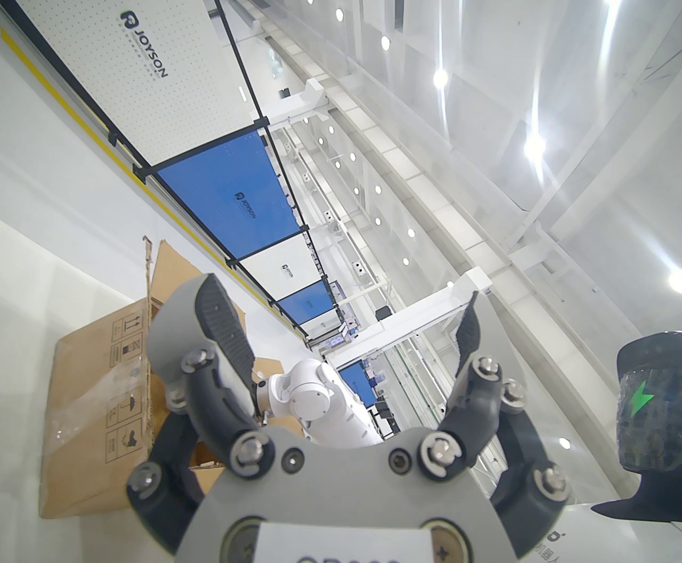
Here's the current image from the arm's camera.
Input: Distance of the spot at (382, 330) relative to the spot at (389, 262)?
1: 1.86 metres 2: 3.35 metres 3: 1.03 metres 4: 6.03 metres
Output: 2
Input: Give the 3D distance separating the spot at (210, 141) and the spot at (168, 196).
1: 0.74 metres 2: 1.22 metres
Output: 1
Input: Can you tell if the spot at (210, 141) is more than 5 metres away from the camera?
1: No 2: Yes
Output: 1
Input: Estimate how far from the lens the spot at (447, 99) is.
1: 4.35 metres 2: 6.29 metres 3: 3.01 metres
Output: 2
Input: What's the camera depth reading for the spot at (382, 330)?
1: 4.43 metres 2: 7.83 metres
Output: 2
